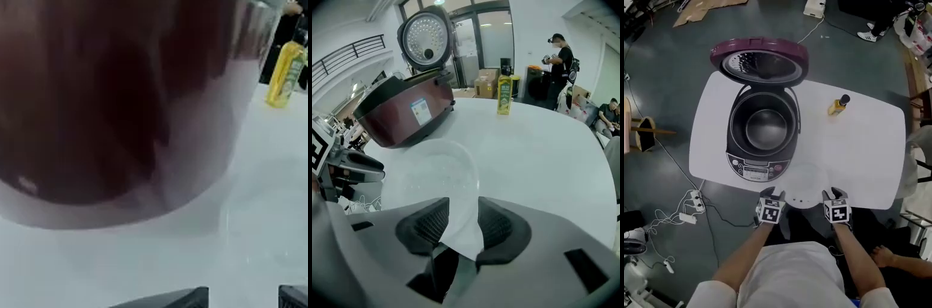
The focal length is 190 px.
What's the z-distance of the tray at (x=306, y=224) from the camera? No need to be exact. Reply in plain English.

Along the camera's viewing axis, the tray at (x=306, y=224) is 6 inches out.

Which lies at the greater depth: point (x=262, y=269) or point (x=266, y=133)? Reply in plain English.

In this photo, of point (x=262, y=269) and point (x=266, y=133), the more distant one is point (x=266, y=133).

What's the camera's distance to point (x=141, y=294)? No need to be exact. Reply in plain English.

The estimated depth of point (x=141, y=294) from the camera is 5 inches.

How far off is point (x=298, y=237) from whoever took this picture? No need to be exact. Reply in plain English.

Point (x=298, y=237) appears at a camera distance of 6 inches.

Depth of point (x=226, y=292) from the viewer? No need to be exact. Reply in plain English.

Looking through the camera, point (x=226, y=292) is about 5 inches away.

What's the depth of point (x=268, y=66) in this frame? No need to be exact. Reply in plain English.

The distance between the camera and point (x=268, y=66) comes out to 65 inches.

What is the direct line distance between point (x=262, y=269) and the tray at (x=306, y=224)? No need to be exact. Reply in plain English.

Measured in 3D, the distance from point (x=262, y=269) to the tray at (x=306, y=224) is 3 inches.

